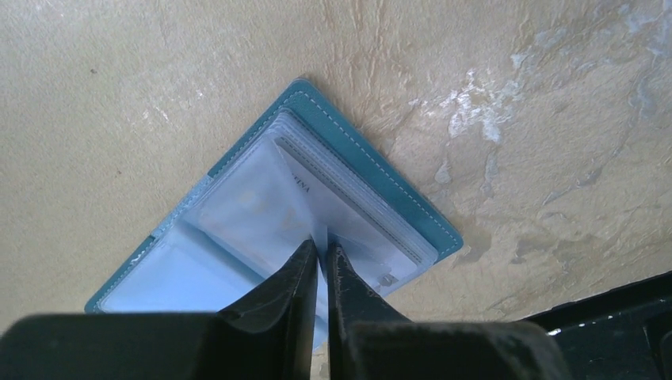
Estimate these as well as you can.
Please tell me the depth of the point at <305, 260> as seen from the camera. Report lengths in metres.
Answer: 0.115 metres
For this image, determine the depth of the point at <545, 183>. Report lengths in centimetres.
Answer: 14.5 centimetres
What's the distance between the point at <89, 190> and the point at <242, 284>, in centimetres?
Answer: 8.1 centimetres
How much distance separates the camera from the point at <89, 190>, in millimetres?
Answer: 151 millimetres
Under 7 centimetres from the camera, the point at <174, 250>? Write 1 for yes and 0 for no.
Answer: 0
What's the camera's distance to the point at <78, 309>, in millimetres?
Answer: 188 millimetres
